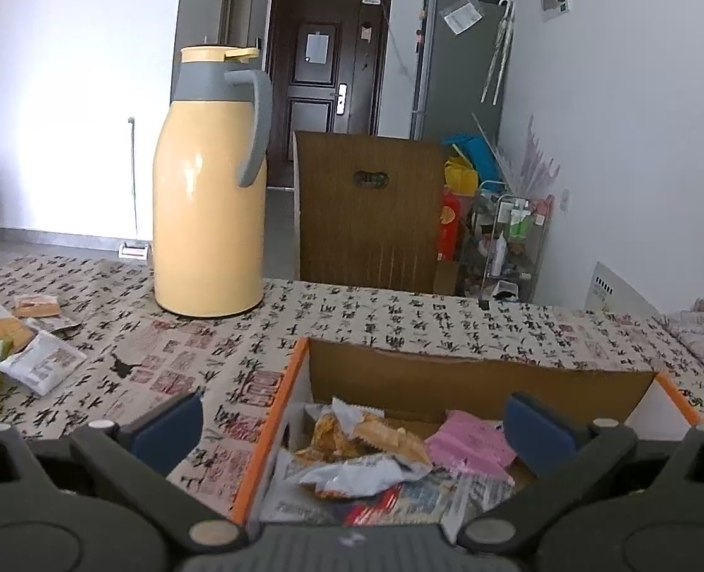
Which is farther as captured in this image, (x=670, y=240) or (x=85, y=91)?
(x=85, y=91)

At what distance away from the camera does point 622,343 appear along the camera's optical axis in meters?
0.567

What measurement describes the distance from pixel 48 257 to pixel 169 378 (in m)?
0.419

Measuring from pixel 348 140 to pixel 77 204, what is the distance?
233.5 centimetres

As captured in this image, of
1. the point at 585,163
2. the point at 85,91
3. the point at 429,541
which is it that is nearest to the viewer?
the point at 429,541

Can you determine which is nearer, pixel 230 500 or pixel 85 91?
pixel 230 500

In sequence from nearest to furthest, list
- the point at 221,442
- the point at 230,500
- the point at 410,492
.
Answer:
the point at 410,492
the point at 230,500
the point at 221,442

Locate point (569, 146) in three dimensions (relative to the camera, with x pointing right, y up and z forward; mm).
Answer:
(927, 593, 1796)

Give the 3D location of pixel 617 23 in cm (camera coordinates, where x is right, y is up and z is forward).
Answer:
(95.3, 94.0, 130.1)

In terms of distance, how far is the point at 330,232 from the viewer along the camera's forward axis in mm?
1161

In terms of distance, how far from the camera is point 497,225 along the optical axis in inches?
79.47

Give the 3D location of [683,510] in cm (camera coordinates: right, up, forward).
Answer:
(5.2, -3.5, 5.4)

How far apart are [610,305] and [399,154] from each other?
842mm

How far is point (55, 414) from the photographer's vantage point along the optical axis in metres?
0.335

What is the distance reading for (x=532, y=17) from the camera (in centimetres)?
220.3

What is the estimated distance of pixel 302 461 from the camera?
28.6cm

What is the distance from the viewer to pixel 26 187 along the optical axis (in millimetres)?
2608

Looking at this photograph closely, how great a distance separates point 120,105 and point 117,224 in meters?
0.748

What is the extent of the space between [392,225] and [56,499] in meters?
1.163

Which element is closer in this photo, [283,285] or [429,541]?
[429,541]

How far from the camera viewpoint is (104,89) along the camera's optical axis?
237.6 cm

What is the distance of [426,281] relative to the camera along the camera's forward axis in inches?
49.83

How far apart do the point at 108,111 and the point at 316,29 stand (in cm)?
263.0
